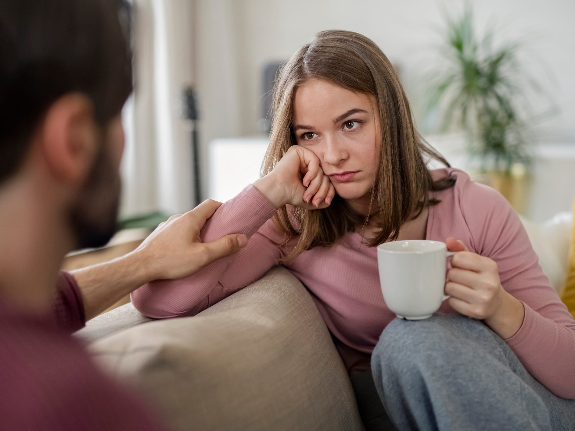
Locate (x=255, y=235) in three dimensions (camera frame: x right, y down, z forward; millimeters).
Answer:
(-69, 44, 1107)

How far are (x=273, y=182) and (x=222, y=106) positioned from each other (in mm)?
3141

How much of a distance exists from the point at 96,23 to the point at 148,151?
3259 millimetres

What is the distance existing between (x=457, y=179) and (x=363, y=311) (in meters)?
0.36

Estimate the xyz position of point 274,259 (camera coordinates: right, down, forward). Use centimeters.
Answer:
(-3, 10, 113)

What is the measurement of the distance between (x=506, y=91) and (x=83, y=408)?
10.3 feet

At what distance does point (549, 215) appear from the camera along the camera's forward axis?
2.61 m

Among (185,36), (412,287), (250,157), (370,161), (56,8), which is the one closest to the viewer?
(56,8)

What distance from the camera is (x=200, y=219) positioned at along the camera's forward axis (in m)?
1.00

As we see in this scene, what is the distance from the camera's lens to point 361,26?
3576 mm

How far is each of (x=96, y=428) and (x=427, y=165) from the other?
1.02 metres

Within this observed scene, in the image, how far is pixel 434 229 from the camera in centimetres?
110

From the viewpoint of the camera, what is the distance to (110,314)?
1.02 m

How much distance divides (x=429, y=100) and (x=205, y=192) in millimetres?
1838

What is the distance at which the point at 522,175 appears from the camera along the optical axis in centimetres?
265

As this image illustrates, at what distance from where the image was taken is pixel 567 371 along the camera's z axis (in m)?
0.88

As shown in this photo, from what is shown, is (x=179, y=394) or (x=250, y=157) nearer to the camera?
(x=179, y=394)

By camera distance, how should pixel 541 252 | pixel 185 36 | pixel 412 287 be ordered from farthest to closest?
pixel 185 36 > pixel 541 252 > pixel 412 287

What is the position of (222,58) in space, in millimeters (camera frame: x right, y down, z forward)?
(-494, -1196, 3932)

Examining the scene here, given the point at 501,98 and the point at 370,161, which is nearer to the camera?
the point at 370,161

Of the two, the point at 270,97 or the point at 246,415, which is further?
the point at 270,97

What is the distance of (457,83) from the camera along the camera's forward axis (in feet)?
10.2

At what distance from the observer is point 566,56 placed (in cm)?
297
